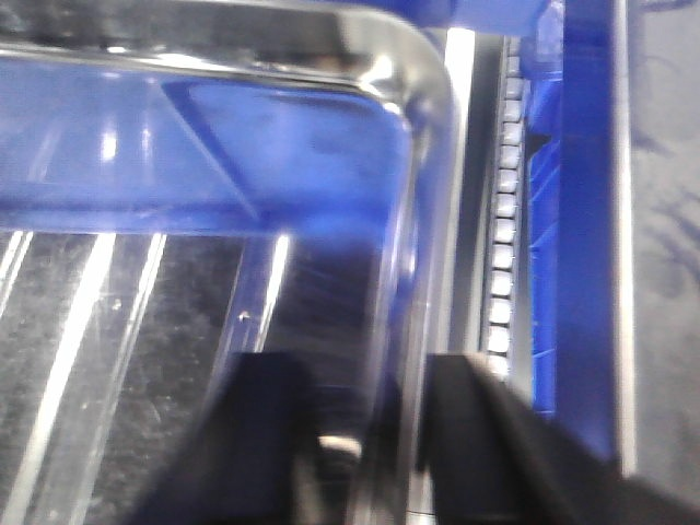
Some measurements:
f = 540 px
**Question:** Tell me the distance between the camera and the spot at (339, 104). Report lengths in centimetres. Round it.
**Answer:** Roughly 16 cm from the viewpoint.

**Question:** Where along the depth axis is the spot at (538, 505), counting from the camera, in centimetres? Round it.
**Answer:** I'd estimate 7 cm.

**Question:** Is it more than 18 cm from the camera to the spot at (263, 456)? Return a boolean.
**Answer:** false

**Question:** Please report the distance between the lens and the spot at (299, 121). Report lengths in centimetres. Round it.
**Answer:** It's about 17 cm away.

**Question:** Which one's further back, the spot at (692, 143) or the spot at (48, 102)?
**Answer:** The more distant is the spot at (48, 102).

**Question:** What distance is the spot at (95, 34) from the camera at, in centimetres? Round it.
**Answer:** About 16 cm from the camera.

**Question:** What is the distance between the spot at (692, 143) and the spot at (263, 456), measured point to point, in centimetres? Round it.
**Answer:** About 12 cm, straight-line.

